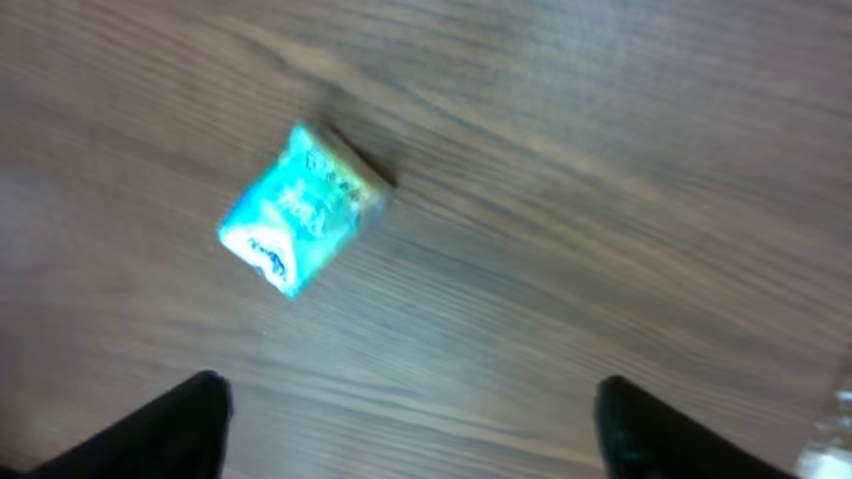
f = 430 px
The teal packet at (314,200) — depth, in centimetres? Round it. Depth: 19 cm.
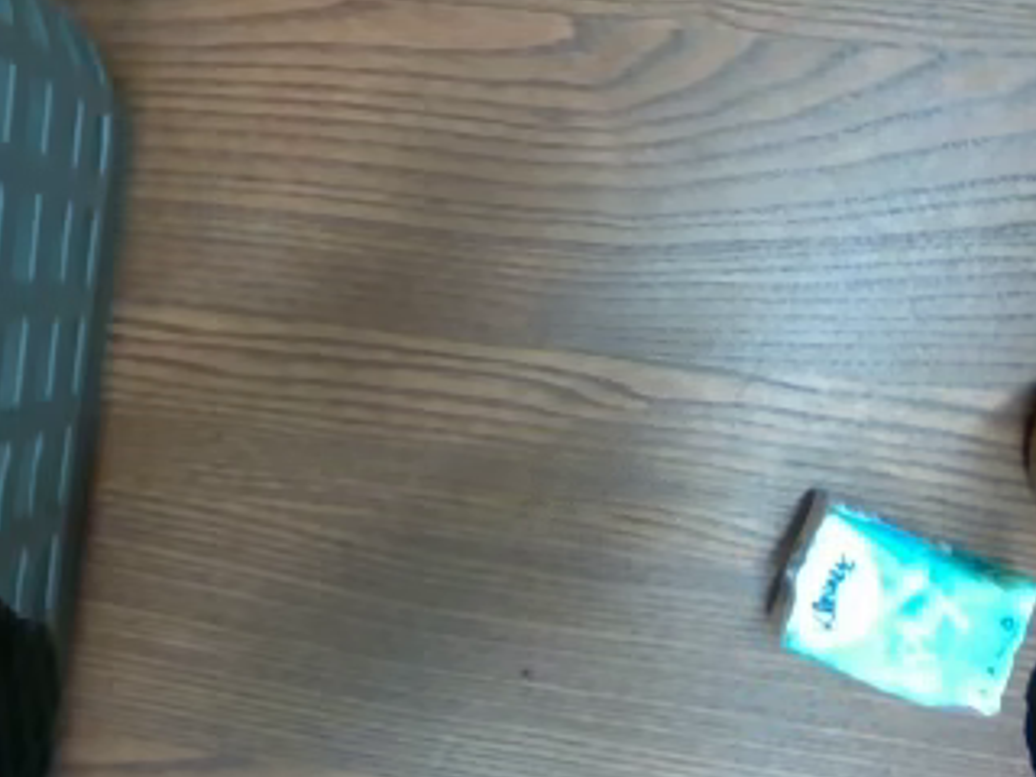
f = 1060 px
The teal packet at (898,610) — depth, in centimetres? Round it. Depth: 34 cm.
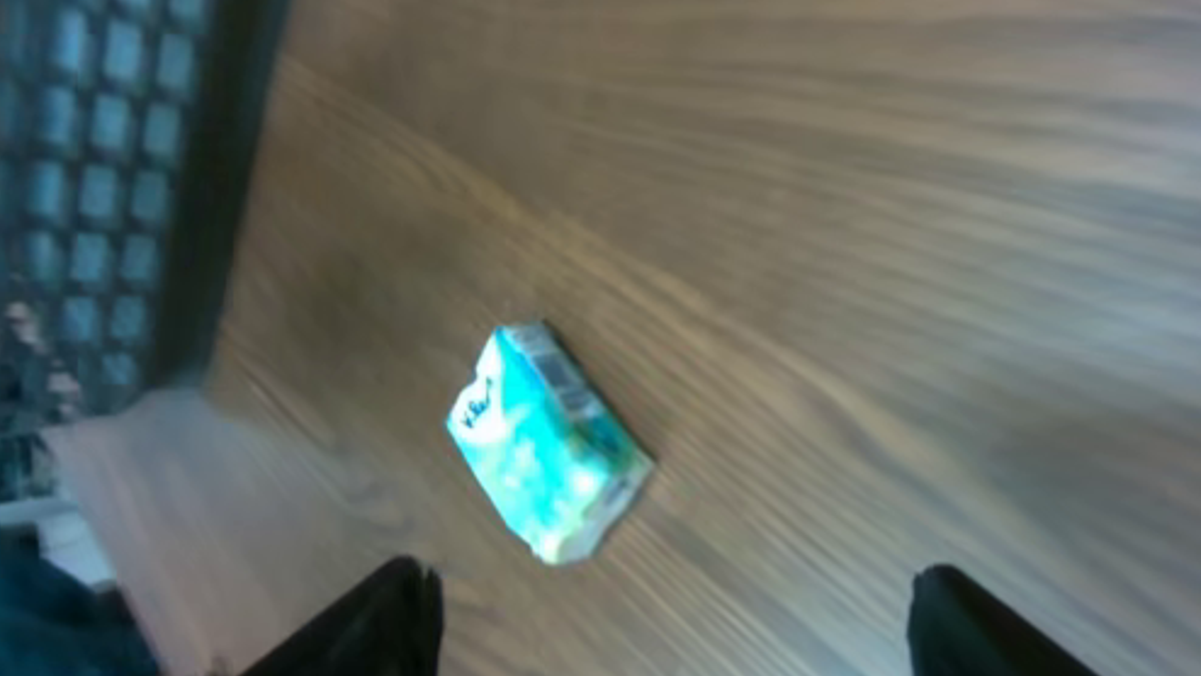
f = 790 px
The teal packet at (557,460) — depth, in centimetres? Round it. Depth: 26 cm.
